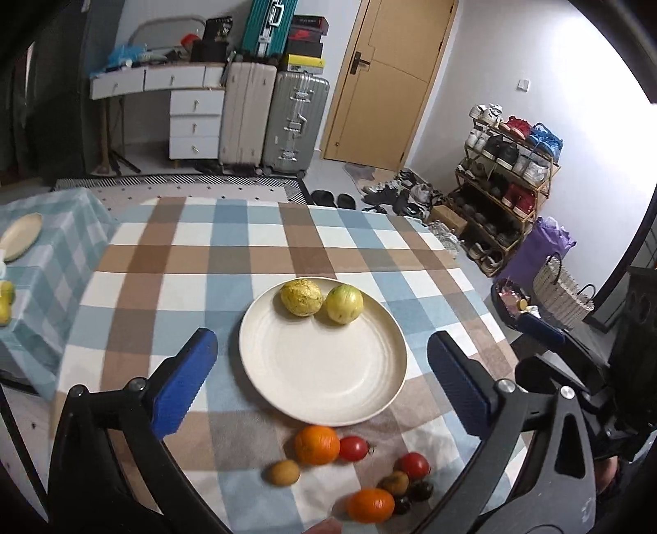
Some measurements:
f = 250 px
In camera coordinates, the surface at <172, 88> has a depth of 1065 mm.
In camera coordinates, the surface at <365, 174> has a depth of 2194 mm.
In camera coordinates, the surface at <351, 306> has a depth of 299 mm.
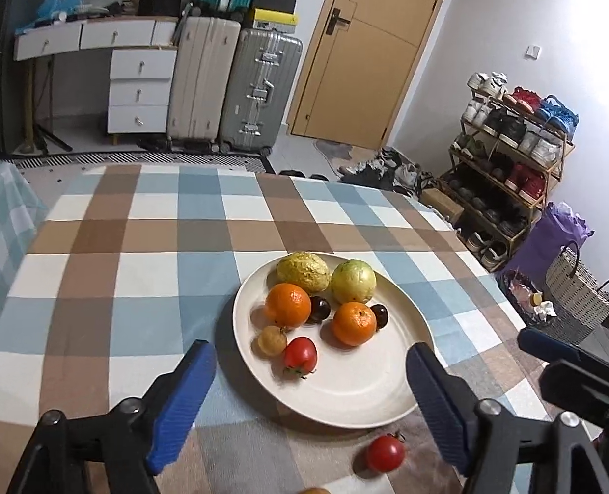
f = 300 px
In camera coordinates, the surface at <437, 94> has a depth of 2052 mm.
In camera coordinates, the surface at <222, 108> has a depth of 1522 mm.
In camera coordinates, the surface at <280, 216> has a depth of 432 mm.
